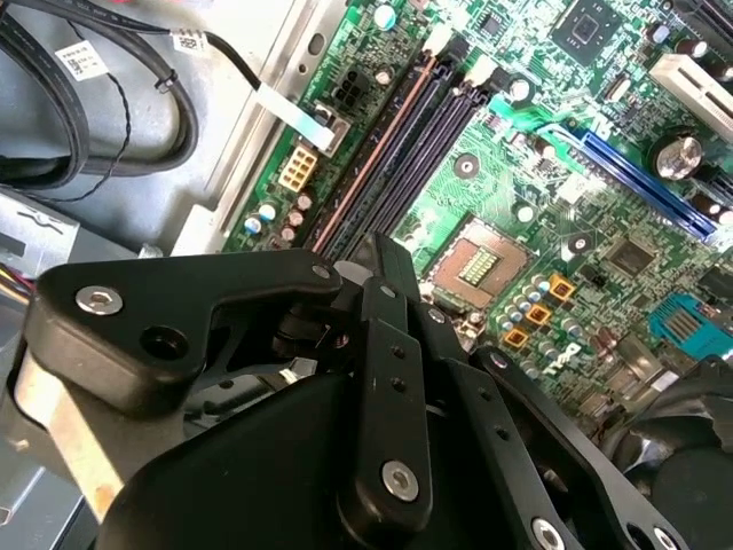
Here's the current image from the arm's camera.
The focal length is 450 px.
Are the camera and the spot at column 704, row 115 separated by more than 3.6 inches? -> Yes
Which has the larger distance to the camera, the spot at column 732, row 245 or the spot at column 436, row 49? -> spot at column 732, row 245
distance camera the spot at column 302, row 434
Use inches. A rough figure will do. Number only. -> 3
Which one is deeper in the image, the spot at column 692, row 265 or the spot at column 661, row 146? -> spot at column 692, row 265
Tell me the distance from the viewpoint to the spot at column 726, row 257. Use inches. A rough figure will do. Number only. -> 9
